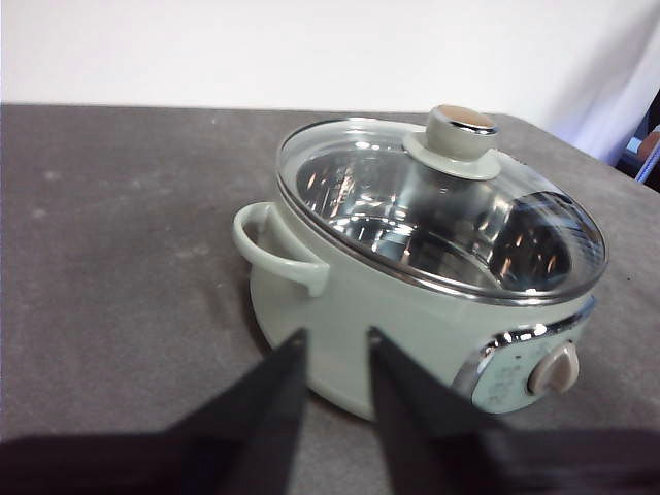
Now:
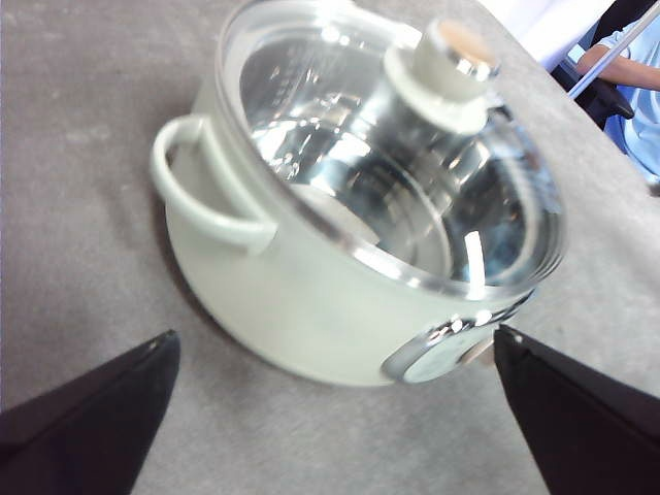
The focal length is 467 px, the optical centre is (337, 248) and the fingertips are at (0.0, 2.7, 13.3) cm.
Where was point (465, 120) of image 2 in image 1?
[482, 171]
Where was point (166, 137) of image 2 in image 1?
[242, 214]
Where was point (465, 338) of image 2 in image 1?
[520, 353]
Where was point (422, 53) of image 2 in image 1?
[430, 129]
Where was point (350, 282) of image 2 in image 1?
[397, 299]
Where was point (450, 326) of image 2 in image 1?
[500, 339]
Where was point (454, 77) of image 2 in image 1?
[460, 136]
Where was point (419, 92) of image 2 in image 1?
[437, 159]
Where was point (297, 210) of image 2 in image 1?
[346, 250]
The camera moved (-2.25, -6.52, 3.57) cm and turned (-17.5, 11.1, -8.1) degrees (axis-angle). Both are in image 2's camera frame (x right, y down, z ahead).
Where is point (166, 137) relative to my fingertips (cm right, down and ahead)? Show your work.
Match in image 1: (242, 214)
Lens distortion: small
With the camera's turn undone = (242, 214) rotated by (17.5, -11.1, 8.1) degrees = (148, 33)
Disparity in y = 33 - 137 = -104 px
Pixels from centre = 33 - 248 = -215 px
Depth = (focal length * move down - pixels from centre * move ahead) / disparity = (467 * (-6.52) - (-215) * 3.57) / (-104) = (-3044.84 - (-767.55)) / (-104) = -2277.29 / (-104) = 21.9 cm
Right of the camera = (x - centre x) * depth / focal length = (166 - 337) * 21.9 / 467 = -8.0 cm
Down from the camera = (y - centre y) * depth / focal length = (137 - 248) * 21.9 / 467 = -5.2 cm
Offset = (right, down, depth) - fingertips = (-8.0, -5.2, 21.9) - (0.0, 2.7, 13.3) = (-8.0, -7.9, 8.6) cm
Would the fingertips close on that exact spot? no
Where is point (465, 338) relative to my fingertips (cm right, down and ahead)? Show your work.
Match in image 1: (520, 353)
Lens distortion: small
With the camera's turn undone = (520, 353) rotated by (17.5, -11.1, 8.1) degrees = (413, 224)
Disparity in y = 224 - 338 = -114 px
Pixels from centre = 224 - 248 = -24 px
Depth = (focal length * move down - pixels from centre * move ahead) / disparity = (467 * (-6.52) - (-24) * 3.57) / (-114) = (-3044.84 - (-85.68)) / (-114) = -2959.16 / (-114) = 26.0 cm
Right of the camera = (x - centre x) * depth / focal length = (465 - 337) * 26.0 / 467 = 7.1 cm
Down from the camera = (y - centre y) * depth / focal length = (338 - 248) * 26.0 / 467 = 5.0 cm
Offset = (right, down, depth) - fingertips = (7.1, 5.0, 26.0) - (0.0, 2.7, 13.3) = (7.1, 2.3, 12.7) cm
Would the fingertips close on that exact spot? no
